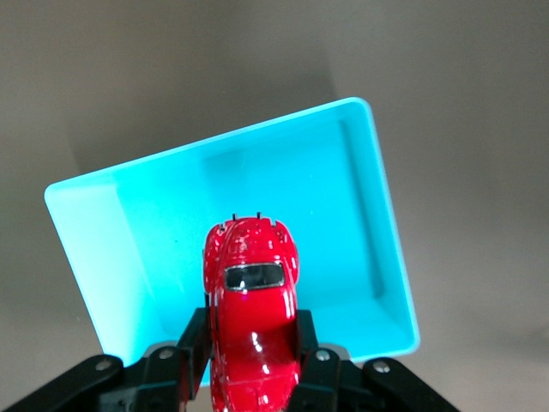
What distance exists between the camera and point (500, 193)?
1.159 ft

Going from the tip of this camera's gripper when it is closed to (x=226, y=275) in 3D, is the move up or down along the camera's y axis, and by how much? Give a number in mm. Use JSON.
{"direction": "up", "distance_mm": 31}

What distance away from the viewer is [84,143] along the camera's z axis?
15.74 inches

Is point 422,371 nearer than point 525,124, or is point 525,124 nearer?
point 525,124

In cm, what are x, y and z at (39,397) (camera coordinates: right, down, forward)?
(-6.8, 5.5, 9.5)

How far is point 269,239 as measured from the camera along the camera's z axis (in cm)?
15.4

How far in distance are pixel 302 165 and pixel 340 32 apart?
0.468 feet

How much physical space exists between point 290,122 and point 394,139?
12.6cm

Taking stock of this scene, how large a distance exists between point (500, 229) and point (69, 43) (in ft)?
1.73

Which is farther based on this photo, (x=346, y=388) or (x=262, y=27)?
(x=262, y=27)

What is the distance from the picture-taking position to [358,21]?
1.107ft

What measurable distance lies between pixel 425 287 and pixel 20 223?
1.701 feet

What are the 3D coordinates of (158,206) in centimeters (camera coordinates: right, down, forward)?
(-14.5, -0.1, 40.5)

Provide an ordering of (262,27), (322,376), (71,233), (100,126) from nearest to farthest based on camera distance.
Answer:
(322,376) < (71,233) < (262,27) < (100,126)

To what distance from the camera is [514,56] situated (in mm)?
326

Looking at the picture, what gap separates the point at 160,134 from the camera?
386mm

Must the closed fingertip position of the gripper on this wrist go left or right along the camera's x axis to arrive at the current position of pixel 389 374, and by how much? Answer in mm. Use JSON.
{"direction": "right", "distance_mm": 46}

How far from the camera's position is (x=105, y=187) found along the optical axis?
1.278ft

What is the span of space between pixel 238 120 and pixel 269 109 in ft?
0.12

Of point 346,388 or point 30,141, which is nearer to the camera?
point 346,388

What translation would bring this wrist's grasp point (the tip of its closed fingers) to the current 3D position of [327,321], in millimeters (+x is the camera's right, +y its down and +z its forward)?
(70, 75, 227)

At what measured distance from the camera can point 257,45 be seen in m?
0.35

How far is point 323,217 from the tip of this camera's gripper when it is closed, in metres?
0.23

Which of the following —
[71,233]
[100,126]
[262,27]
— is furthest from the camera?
[100,126]

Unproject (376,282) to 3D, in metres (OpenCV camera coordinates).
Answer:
(0.117, 0.089, 0.391)

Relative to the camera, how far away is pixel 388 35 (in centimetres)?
33.7

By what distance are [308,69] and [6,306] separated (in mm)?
513
